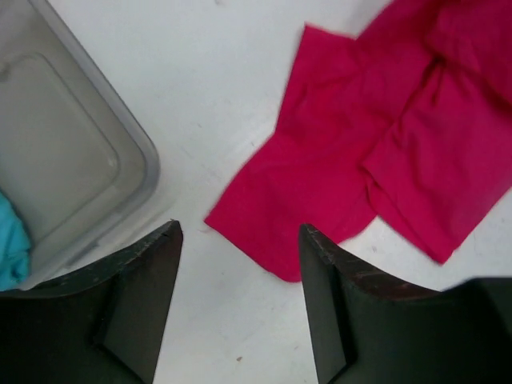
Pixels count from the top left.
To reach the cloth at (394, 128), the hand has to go right.
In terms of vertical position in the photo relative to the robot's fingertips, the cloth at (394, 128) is further up.
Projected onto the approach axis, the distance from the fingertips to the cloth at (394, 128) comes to 19.3 cm.
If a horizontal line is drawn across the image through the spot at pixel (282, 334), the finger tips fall above it.
